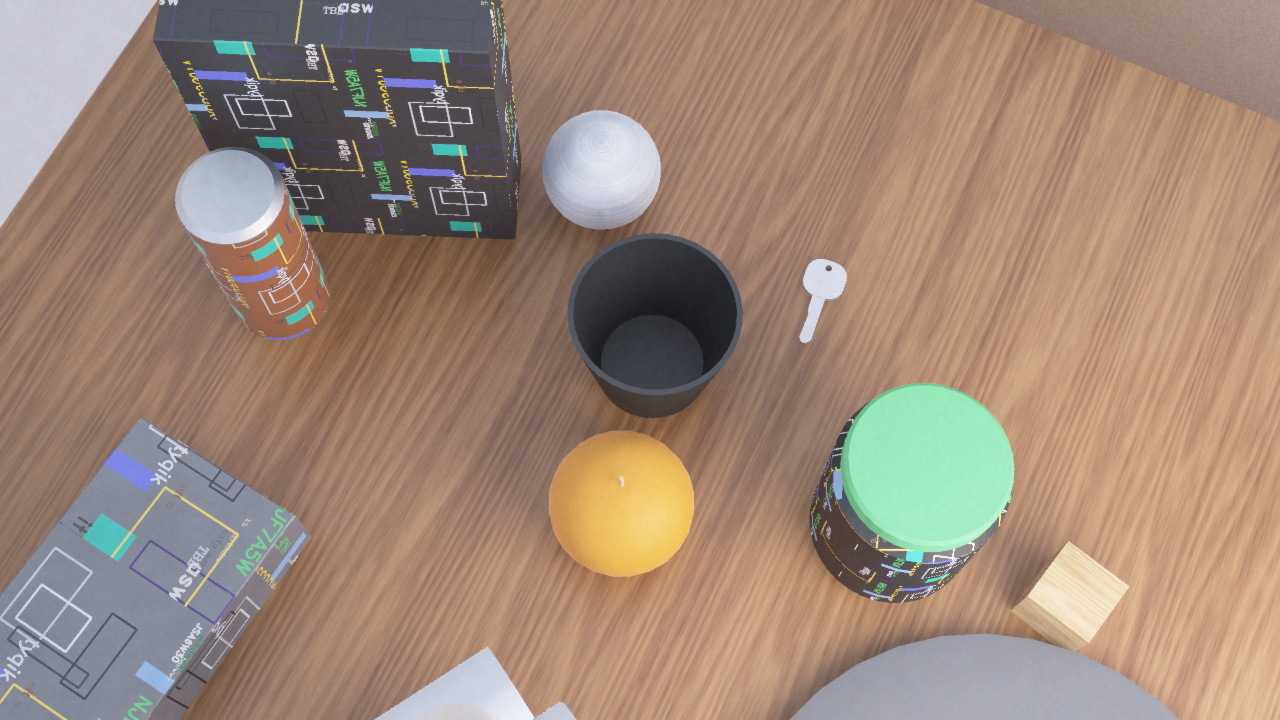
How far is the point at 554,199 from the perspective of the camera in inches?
33.71

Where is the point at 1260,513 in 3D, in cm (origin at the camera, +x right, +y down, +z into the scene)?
(33.7, 8.3, 83.6)

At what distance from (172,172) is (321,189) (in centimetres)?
12.0

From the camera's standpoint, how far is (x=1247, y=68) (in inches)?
35.22

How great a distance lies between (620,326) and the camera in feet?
2.840

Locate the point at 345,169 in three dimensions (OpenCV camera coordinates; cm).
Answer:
(-15.6, -10.1, 81.4)

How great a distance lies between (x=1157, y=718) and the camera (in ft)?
2.565

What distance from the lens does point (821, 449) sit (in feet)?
2.774

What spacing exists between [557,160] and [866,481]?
10.13 inches

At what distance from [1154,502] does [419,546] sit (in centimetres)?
39.8

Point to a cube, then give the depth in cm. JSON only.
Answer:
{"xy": [1069, 598], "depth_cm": 78.0}

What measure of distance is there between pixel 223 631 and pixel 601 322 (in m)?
0.255

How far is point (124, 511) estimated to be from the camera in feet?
2.560

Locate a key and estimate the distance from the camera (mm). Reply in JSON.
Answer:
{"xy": [820, 291], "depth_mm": 876}

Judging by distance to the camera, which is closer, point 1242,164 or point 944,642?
point 944,642

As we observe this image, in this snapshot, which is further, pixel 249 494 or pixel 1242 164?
pixel 1242 164

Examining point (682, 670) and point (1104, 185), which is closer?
point (682, 670)

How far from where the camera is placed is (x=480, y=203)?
0.846 m

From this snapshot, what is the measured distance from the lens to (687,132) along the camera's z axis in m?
0.915
